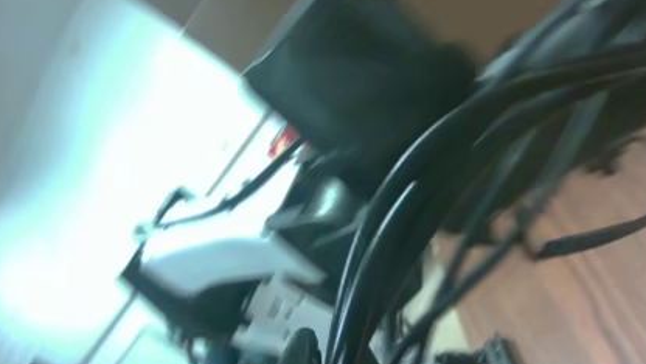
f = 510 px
Pixel (25, 7) or pixel (33, 201), which one's closer? pixel (25, 7)
Pixel (106, 159) — depth (feet)? about 8.3 feet
Quick one: depth of pixel (19, 125) (feet)? about 8.0 feet
Need depth of pixel (117, 109) from the camera. I need it in feet. about 7.9 feet
Is pixel (364, 94) at a shallower depth than pixel (111, 190)? Yes or no? yes
